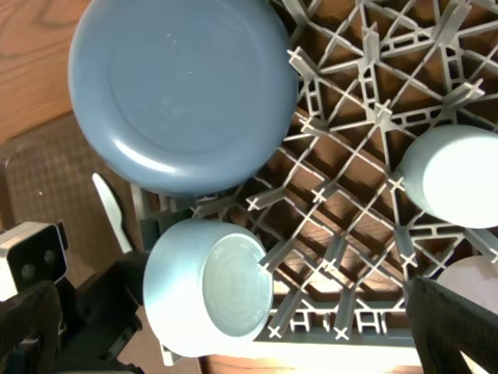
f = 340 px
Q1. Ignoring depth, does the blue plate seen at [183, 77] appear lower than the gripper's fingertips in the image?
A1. no

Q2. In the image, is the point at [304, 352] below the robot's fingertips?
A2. yes

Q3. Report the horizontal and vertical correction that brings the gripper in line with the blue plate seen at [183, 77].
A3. 41 millimetres to the left / 40 millimetres up

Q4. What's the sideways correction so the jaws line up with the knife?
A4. 164 millimetres to the left

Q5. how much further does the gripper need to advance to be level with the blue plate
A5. 187 millimetres

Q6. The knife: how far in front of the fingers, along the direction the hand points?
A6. 312 millimetres

